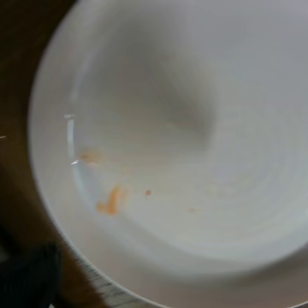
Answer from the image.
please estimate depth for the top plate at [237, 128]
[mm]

The camera is 146 mm from the top plate at [237, 128].

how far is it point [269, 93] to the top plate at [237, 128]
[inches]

My estimate is 1.0 in.

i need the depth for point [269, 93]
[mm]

Its depth is about 137 mm.

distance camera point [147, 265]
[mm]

Maybe 176 mm.

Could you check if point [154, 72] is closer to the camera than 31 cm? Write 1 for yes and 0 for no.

1

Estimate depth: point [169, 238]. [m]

Close to 0.176 m.

